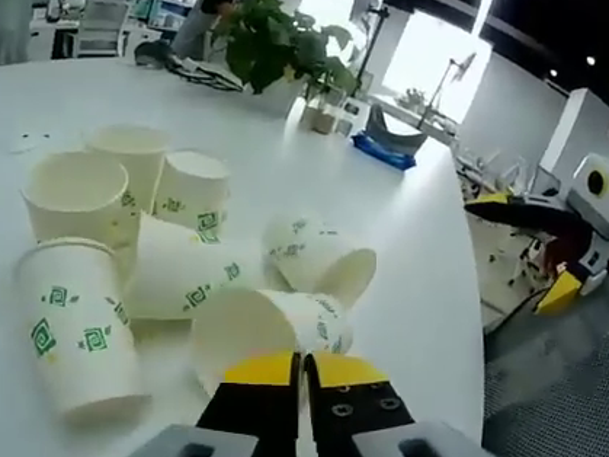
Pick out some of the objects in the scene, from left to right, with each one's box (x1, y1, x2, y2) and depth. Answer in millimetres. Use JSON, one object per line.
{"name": "white paper cup", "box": [15, 239, 142, 422], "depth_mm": 99}
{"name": "white paper cup", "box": [22, 153, 129, 249], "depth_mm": 135}
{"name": "gray mesh chair", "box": [73, 0, 128, 58], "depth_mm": 1877}
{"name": "white paper cup", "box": [86, 125, 169, 212], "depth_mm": 197}
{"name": "white paper cup", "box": [125, 214, 265, 320], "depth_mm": 158}
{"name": "white paper cup", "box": [154, 150, 230, 234], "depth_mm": 206}
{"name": "white paper cup", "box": [263, 215, 376, 309], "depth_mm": 227}

